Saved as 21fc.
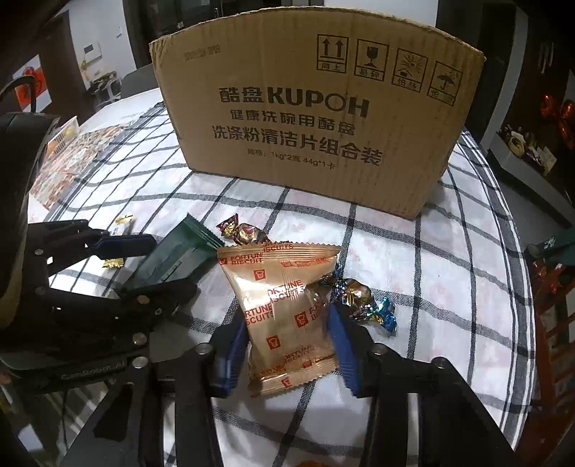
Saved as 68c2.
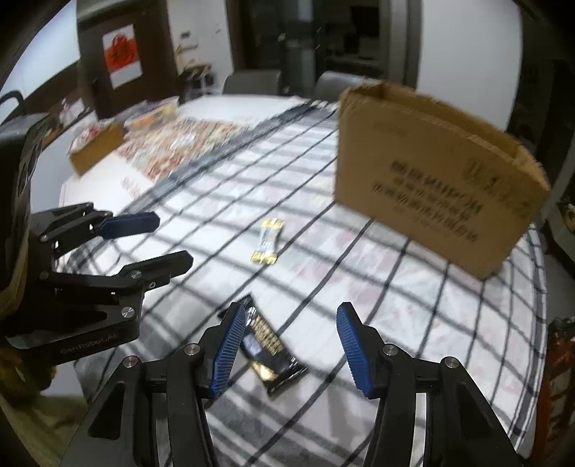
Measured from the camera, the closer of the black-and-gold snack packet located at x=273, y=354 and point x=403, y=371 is point x=403, y=371.
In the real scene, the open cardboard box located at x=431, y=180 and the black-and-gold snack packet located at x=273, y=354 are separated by 0.215 m, point to point.
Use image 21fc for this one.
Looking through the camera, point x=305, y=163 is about 0.162 m away.
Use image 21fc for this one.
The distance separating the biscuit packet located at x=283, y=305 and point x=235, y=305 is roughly 0.051 m.
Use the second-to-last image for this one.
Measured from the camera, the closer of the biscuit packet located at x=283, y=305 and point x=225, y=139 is the biscuit packet located at x=283, y=305.
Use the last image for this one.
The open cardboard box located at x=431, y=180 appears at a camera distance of 0.175 m.
